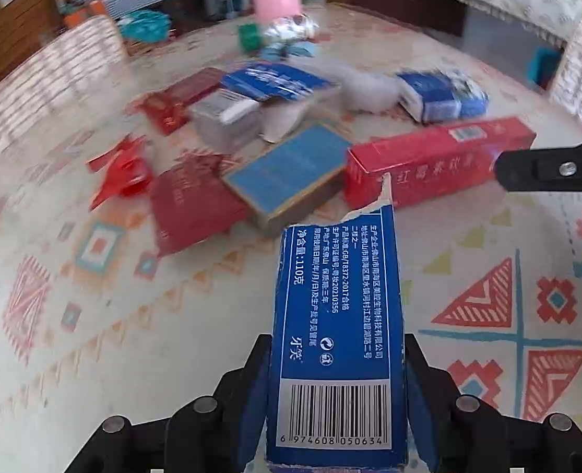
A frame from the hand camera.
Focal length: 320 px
1. For the spot at (473, 164) and the blue toothpaste box at (336, 325), which is farther from the camera?
the spot at (473, 164)
2. Depth of the spot at (188, 155) from the viewer, in meters?
around 0.256 meters
3. Is the spot at (179, 48) or is the spot at (485, 21) the farther one from the camera?
the spot at (485, 21)
4. Depth to the spot at (246, 265), please. [meters]
around 0.182 meters
5. Which lies at a shorter distance from the camera: the spot at (287, 63) or the spot at (319, 200)?
the spot at (319, 200)
6. How far apart are the blue toothpaste box at (336, 325) and the spot at (246, 265) in real space, point to point, in meters?
around 0.086 meters
